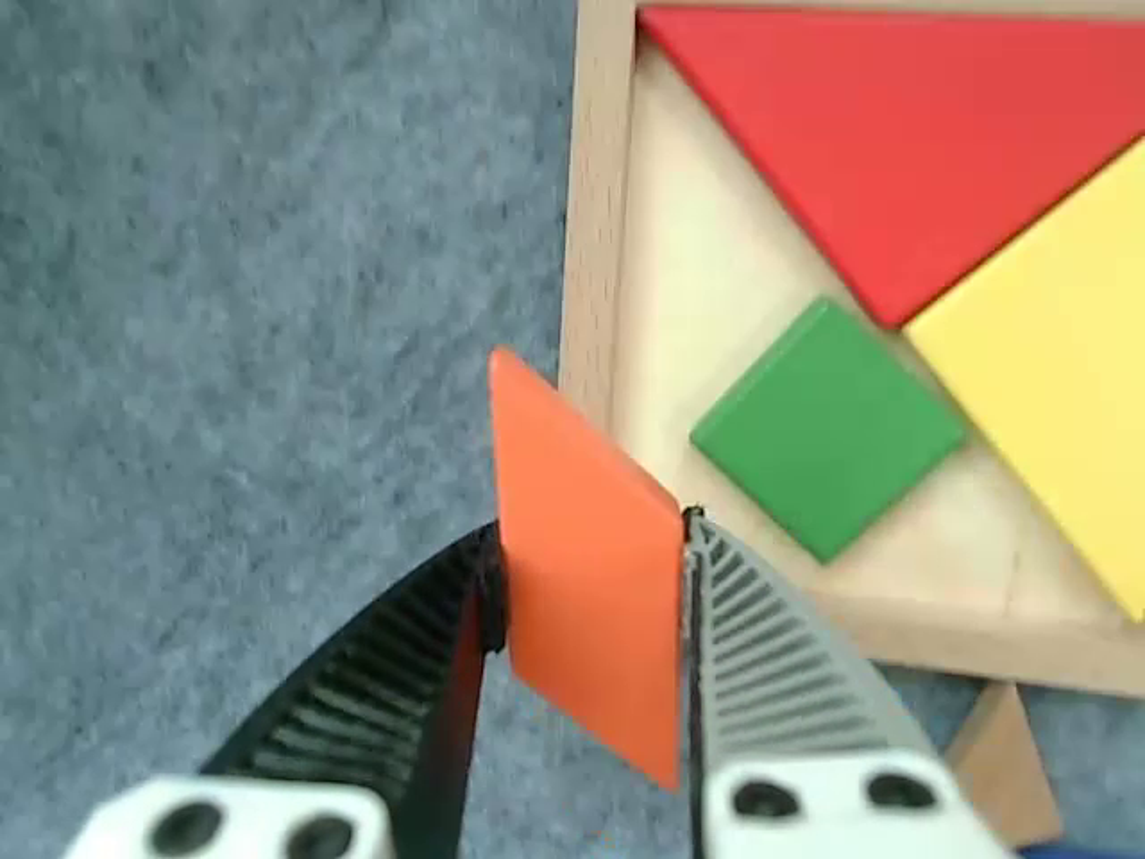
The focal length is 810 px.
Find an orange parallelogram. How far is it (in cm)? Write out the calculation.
Location: (584, 607)
Opposite edges: (506, 573), (681, 563)
Size in pixels = √((681 - 506)² + (573 - 563)²) = 175 px
True size ≈ 2.7 cm
Depth = focal length · true size / size in pixels = 810 · 2.7 / 175 = 12.5 cm
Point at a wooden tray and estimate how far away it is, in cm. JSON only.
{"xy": [602, 215], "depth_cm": 14.6}
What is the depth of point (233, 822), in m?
0.071
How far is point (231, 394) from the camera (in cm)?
17.4
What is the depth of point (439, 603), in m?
0.108
